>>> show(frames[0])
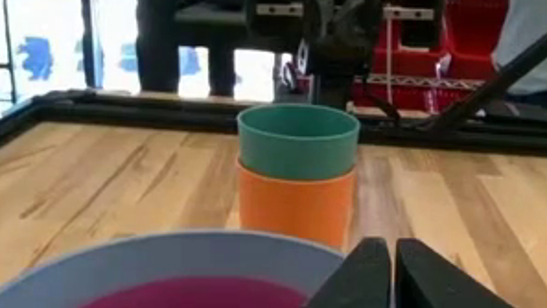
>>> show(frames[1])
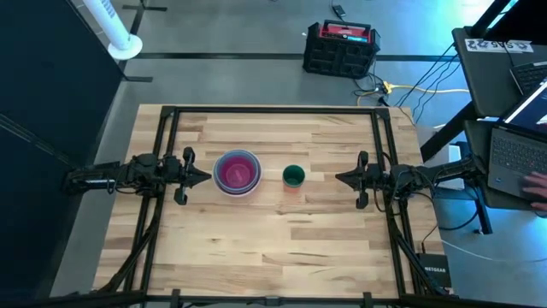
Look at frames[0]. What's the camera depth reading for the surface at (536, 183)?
622 mm
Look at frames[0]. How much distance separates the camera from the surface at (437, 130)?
774 mm
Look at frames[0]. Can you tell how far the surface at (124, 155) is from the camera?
667 mm
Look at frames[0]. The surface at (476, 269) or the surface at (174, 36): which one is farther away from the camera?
the surface at (174, 36)
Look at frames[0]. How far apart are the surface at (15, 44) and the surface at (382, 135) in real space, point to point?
3066 mm
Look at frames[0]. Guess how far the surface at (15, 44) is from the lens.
3368 mm
